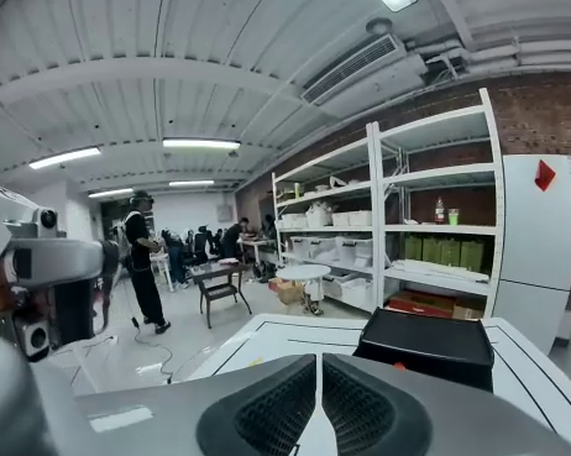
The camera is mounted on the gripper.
distance from camera to the spot at (282, 309)	2.39 metres.
straight-line distance the box near (427, 344) to the spot at (178, 163)	5.60 metres.
the spot at (454, 272) / the spot at (370, 286) distance	0.88 metres.
depth of the spot at (415, 350)	0.23 metres.
distance camera to the spot at (178, 163)	4.59 metres.
depth to the spot at (370, 286)	1.81 metres.
viewer distance to the spot at (240, 105)	2.69 metres.
d(the spot at (282, 309), the spot at (240, 105))	3.04 metres.
